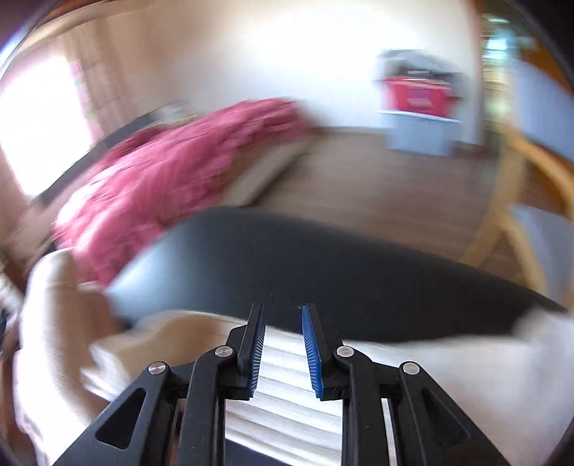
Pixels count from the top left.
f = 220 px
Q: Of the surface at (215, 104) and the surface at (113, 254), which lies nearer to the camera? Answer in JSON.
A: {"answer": "surface at (113, 254)"}
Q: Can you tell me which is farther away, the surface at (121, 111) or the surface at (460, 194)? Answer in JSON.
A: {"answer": "surface at (121, 111)"}
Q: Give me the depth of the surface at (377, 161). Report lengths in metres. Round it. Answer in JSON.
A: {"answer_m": 1.5}
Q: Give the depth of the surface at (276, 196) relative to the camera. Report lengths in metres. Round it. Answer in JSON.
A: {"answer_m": 1.4}
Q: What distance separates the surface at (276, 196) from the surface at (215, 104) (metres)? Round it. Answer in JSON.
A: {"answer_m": 2.0}
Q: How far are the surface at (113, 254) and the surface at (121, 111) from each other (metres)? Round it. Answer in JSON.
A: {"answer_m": 2.4}
